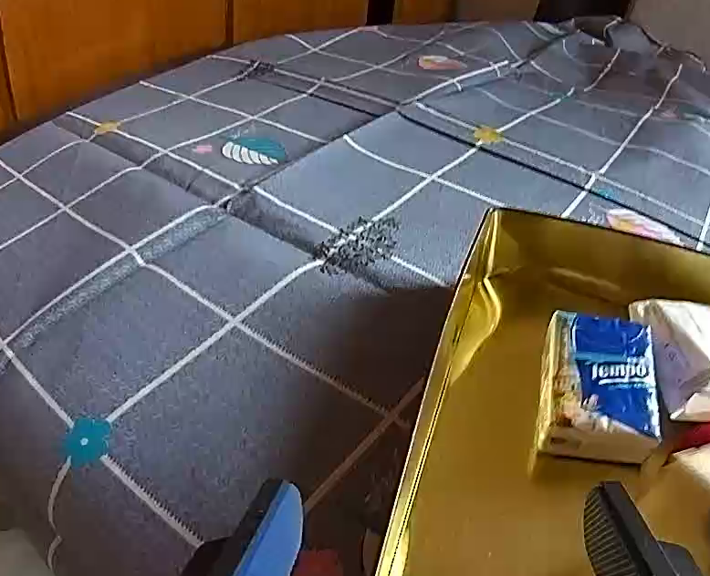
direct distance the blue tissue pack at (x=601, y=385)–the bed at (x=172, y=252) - 26.4 centimetres.
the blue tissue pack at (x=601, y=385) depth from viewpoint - 23.2 centimetres.
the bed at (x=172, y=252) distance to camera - 34.8 centimetres.
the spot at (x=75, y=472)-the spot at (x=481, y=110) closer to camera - The spot at (x=75, y=472).
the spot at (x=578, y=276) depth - 32.2 centimetres.
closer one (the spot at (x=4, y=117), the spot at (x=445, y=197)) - The spot at (x=445, y=197).
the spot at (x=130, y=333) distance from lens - 29.4 centimetres.
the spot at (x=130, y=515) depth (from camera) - 21.2 centimetres.
